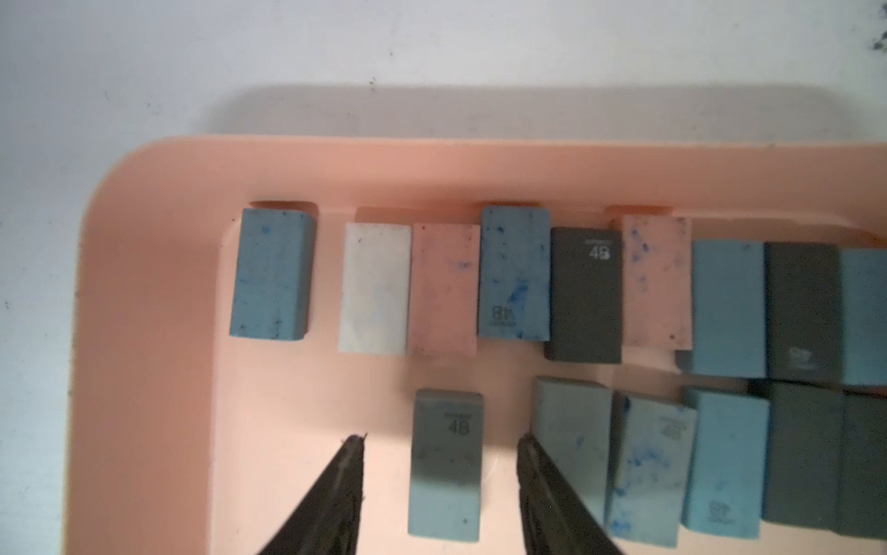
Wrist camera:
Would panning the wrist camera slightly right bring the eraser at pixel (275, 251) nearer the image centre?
no
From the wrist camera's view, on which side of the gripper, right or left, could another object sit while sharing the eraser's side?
left
